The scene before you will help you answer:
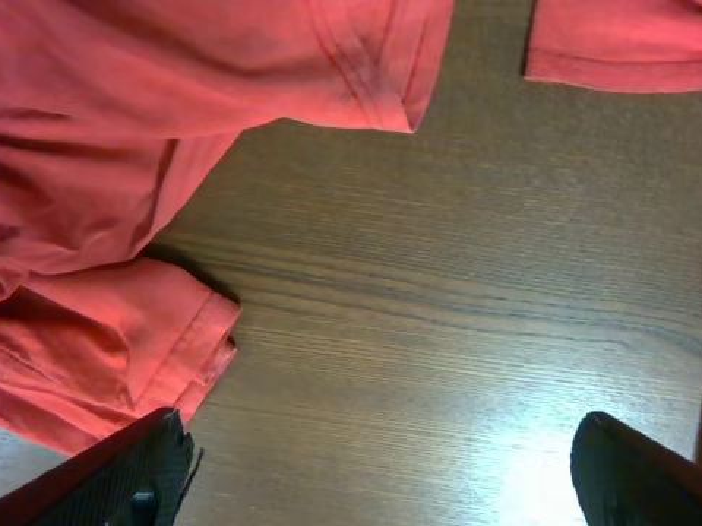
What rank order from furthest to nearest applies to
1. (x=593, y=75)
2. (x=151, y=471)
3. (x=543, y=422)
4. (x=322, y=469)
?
(x=322, y=469)
(x=543, y=422)
(x=593, y=75)
(x=151, y=471)

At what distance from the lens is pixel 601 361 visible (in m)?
0.271

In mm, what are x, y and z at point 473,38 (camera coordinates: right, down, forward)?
(64, -118, 244)

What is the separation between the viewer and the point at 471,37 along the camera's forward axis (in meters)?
0.244

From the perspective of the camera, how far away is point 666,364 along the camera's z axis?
0.267 metres

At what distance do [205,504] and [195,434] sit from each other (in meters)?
0.051

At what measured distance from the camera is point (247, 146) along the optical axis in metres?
0.267

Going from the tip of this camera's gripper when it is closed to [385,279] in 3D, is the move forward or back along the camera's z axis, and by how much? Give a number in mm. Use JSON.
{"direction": "forward", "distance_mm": 179}

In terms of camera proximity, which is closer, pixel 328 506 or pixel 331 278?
pixel 331 278

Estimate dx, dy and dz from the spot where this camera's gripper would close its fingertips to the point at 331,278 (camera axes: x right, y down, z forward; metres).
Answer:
(-0.016, -0.026, 0.182)

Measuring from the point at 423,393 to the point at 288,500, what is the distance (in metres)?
0.115

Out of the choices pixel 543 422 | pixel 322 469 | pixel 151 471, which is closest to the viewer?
pixel 151 471

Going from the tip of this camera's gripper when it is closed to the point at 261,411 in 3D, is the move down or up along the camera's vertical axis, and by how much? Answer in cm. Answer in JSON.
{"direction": "down", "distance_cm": 5.7}

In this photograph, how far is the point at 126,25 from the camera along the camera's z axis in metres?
0.248

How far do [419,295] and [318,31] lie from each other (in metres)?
0.151

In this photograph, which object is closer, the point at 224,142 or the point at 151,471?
the point at 151,471

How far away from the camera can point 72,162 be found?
0.883ft

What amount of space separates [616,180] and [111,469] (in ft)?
0.868

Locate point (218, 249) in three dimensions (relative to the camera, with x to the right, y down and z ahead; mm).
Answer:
(-76, -8, 280)

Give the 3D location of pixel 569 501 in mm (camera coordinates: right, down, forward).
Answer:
(139, 151, 290)

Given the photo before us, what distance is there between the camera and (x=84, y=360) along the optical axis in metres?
0.286

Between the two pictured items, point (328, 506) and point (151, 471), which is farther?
point (328, 506)

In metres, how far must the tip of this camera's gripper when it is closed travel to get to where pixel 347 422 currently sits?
0.209

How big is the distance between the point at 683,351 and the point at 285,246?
0.240 meters

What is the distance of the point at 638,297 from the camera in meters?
0.261

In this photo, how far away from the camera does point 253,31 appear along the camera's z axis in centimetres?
24.2

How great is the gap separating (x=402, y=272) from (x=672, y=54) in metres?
0.178
